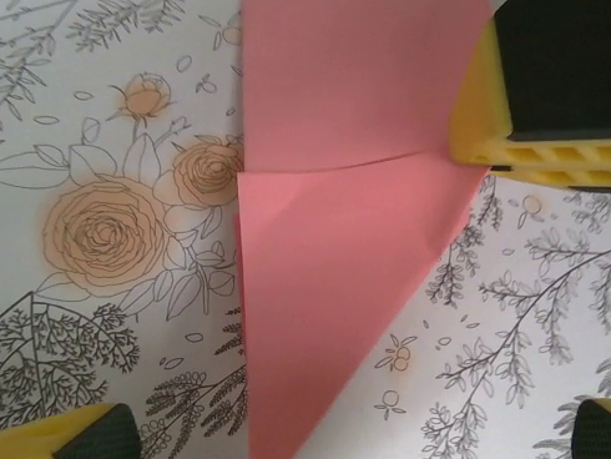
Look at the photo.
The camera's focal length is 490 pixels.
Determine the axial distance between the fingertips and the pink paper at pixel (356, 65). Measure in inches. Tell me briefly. Roughly 6.1 inches.
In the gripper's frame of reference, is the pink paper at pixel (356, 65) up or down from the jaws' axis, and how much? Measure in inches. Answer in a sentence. Go 2.0 inches up.
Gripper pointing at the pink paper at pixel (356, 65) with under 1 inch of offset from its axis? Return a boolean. false
